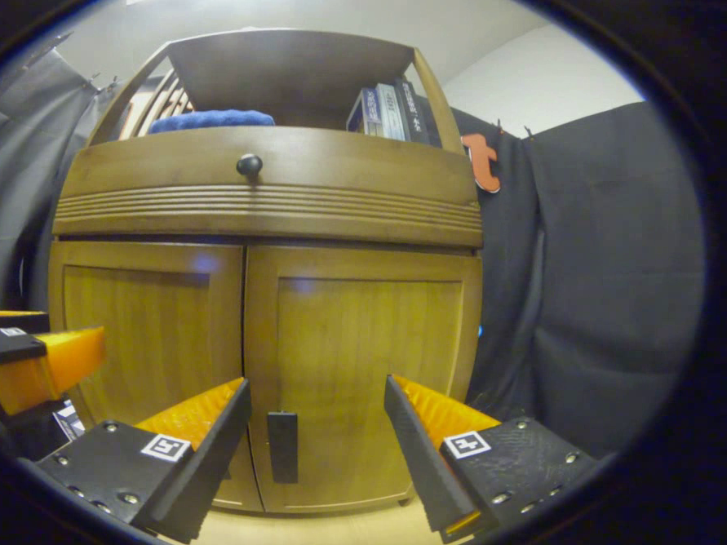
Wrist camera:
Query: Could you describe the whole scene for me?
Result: A wooden cabinet with a drawer and two lower doors stands in front of a gripper with black and orange fingers. Its upper shelf holds something blue and a few books or boxes. Dark cloth hangs around the area, with a reddish letter t on the right.
Query: Next, the distance between the blue towel at (211, 120) and the round knob at (249, 166).
Result: 13.9 cm.
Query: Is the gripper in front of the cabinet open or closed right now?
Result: The gripper is open, with its two fingers spread apart.
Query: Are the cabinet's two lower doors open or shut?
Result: They are shut.
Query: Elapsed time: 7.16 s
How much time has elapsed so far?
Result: The elapsed time is 7.16 s.
